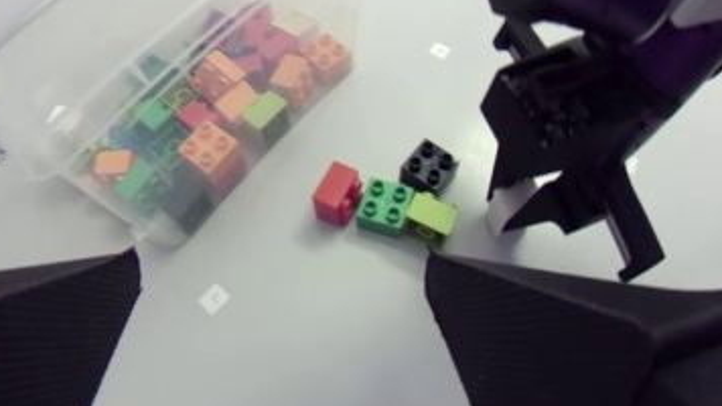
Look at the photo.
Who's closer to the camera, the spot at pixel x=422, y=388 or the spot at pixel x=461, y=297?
spot at pixel x=461, y=297
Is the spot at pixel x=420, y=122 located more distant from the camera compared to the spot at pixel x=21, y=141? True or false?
true
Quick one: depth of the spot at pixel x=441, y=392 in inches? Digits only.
10.8
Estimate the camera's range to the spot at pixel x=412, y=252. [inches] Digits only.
12.4
